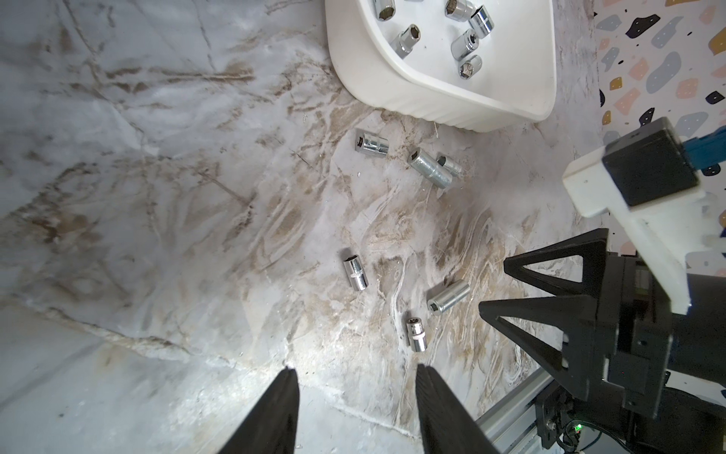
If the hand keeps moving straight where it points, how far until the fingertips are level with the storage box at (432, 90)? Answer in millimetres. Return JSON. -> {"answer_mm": 136}
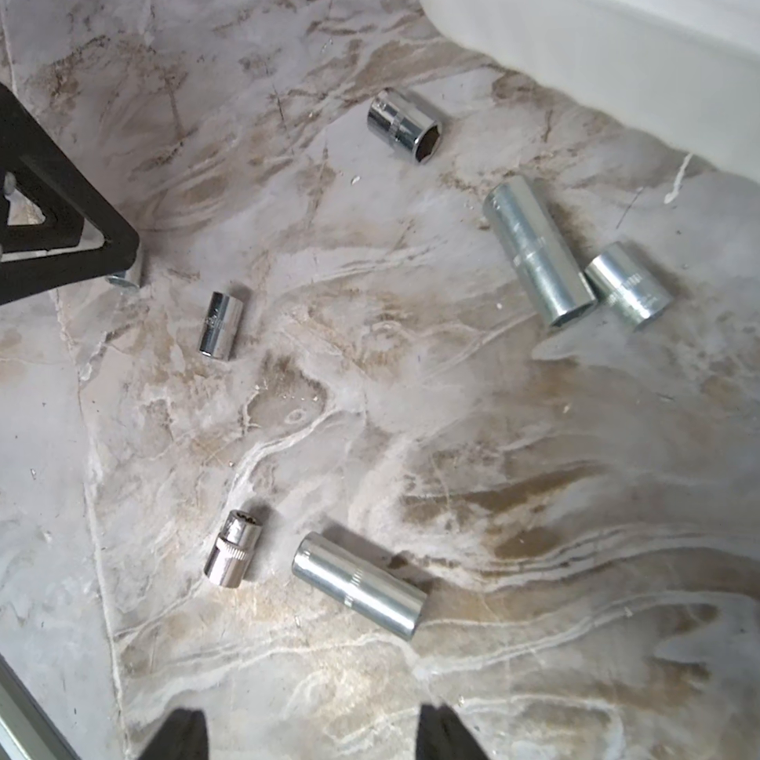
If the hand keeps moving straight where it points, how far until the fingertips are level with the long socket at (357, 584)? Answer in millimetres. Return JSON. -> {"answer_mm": 80}
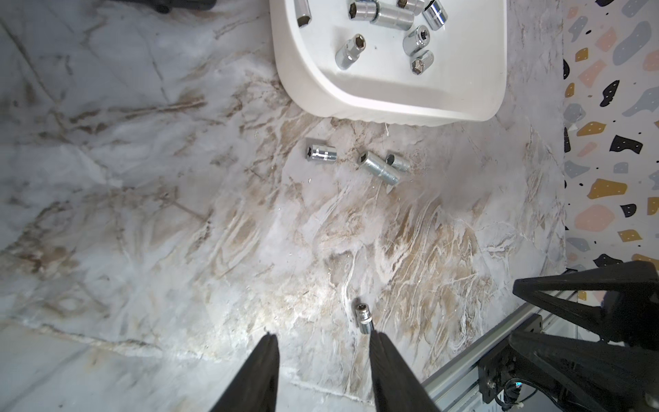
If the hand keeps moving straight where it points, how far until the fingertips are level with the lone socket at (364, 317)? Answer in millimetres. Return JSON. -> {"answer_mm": 102}
